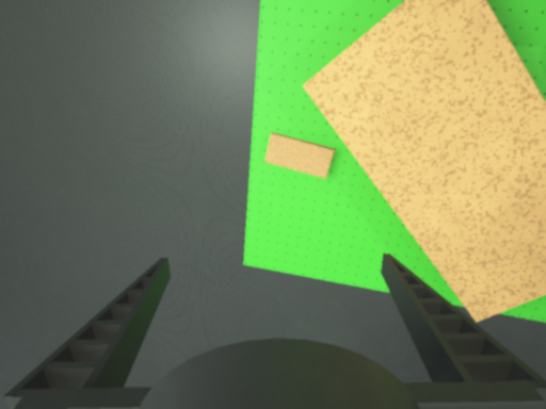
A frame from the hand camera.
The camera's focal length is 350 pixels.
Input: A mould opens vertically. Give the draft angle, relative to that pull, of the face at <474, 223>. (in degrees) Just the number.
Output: 90
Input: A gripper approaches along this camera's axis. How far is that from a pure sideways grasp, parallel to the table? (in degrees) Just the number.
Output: 64
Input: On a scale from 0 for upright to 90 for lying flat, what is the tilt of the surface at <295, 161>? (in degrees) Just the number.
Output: 90
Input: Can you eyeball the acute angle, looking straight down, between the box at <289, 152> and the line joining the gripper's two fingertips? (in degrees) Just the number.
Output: 14
